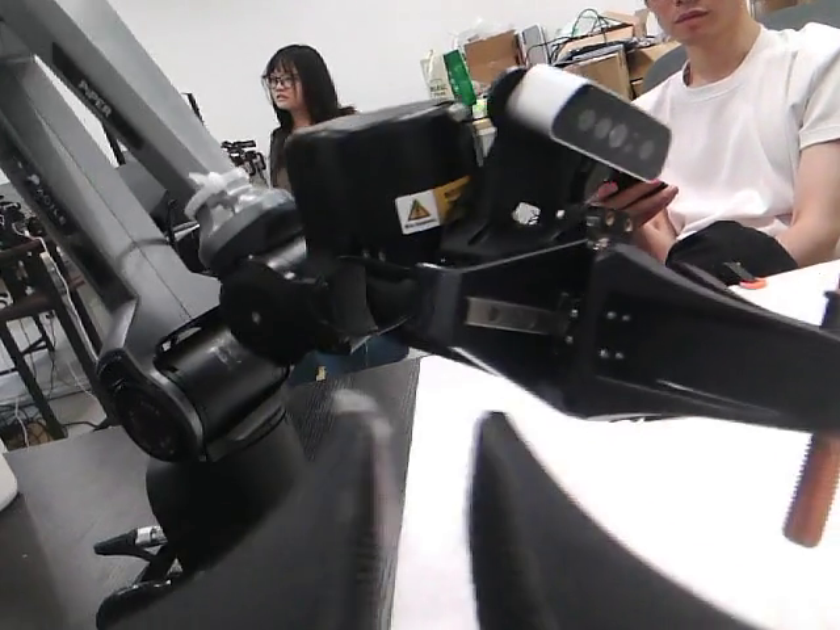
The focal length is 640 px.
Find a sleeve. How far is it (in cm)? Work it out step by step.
Pixel: (820, 55)
Edges: (818, 29), (818, 143)
Span in pixels = 143 - 29 = 114 px
Actual span: about 16.1 cm
Depth = focal length * actual span / span in pixels = 640 * 16.1 / 114 = 90.4 cm
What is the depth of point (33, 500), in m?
0.58
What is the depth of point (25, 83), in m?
0.36
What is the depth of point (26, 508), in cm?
57.4
